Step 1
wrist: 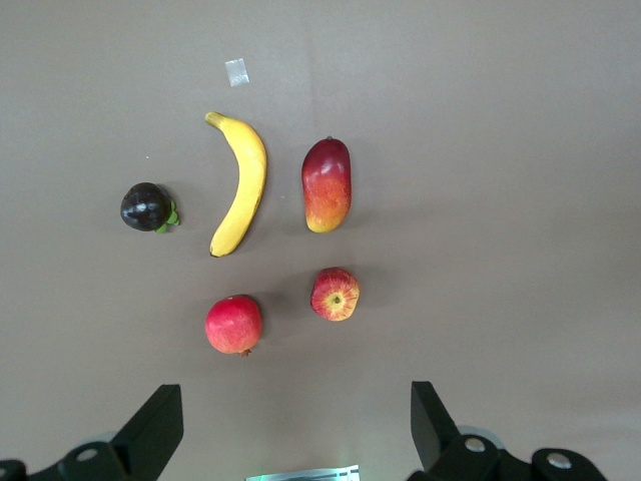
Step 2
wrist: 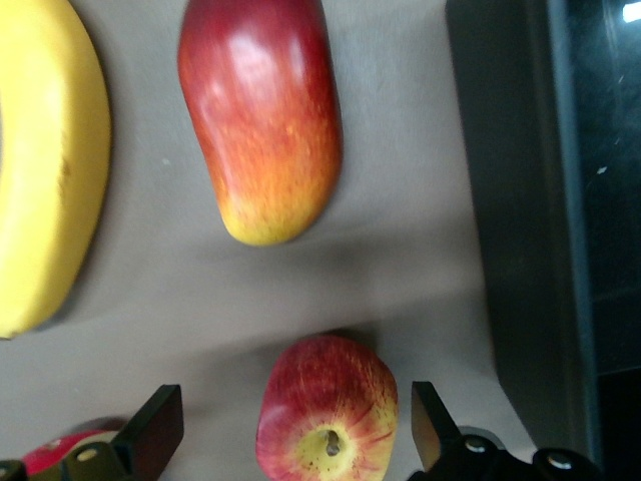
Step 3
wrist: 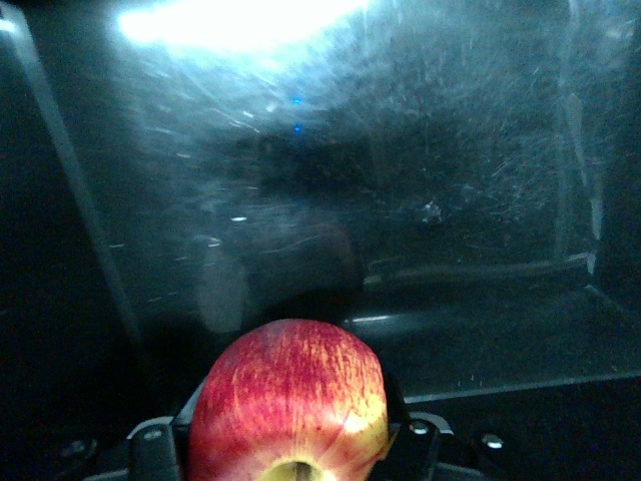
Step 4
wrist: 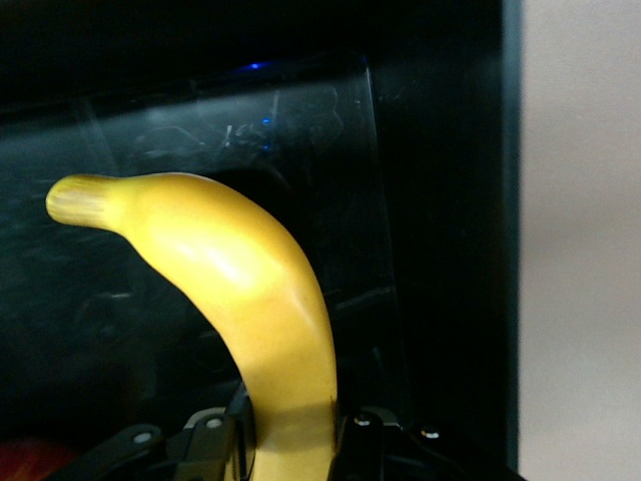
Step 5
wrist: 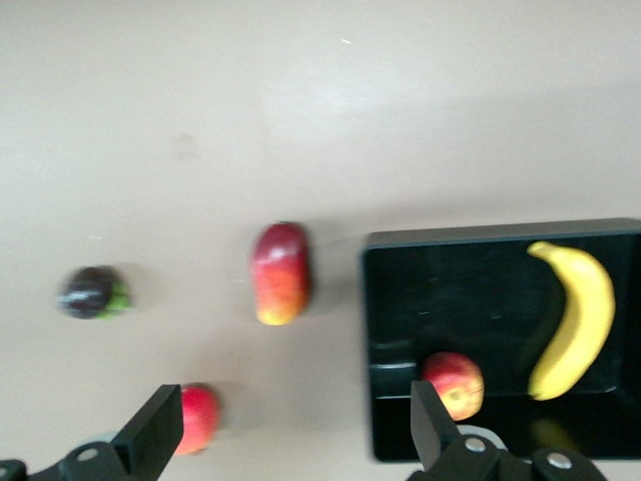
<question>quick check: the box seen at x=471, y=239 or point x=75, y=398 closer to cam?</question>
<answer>The box seen at x=471, y=239</answer>
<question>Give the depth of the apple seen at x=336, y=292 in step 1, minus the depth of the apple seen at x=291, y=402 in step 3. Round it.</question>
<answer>40 cm</answer>
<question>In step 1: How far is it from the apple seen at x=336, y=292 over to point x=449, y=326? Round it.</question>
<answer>21 cm</answer>
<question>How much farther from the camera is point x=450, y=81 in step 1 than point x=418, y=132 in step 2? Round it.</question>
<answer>31 cm</answer>
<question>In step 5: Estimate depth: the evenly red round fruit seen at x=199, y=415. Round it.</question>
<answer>47 cm</answer>
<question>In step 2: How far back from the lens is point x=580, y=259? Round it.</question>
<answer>11 cm</answer>
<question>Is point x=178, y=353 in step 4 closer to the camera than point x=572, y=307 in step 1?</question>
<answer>Yes</answer>
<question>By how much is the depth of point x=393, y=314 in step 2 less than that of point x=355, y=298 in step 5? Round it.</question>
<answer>26 cm</answer>
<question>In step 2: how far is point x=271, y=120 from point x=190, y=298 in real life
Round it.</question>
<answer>12 cm</answer>
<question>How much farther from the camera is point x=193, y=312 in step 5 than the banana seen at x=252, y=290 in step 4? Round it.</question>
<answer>37 cm</answer>
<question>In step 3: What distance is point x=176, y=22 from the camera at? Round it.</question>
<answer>14 cm</answer>
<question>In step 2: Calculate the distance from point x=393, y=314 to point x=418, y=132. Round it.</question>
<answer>10 cm</answer>
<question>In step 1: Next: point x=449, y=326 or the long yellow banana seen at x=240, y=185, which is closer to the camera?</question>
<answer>The long yellow banana seen at x=240, y=185</answer>
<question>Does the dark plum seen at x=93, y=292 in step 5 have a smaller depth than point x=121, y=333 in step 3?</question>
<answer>No</answer>
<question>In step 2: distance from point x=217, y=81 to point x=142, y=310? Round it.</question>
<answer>14 cm</answer>
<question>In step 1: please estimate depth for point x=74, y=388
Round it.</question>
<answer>61 cm</answer>
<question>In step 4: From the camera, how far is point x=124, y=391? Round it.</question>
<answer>21 cm</answer>
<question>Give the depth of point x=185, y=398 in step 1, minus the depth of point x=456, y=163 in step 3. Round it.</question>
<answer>46 cm</answer>
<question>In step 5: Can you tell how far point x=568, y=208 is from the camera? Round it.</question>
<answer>43 cm</answer>
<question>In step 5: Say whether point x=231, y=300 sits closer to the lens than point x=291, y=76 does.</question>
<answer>No</answer>
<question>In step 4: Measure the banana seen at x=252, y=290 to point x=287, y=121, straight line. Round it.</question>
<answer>9 cm</answer>
